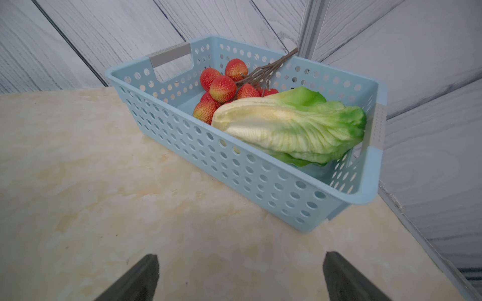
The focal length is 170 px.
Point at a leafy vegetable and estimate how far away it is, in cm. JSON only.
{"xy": [305, 130], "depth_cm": 16.9}
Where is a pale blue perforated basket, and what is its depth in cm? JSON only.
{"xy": [305, 195], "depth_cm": 12.9}
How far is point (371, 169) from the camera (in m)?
0.12
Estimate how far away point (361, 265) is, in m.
0.16
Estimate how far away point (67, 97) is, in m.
0.29
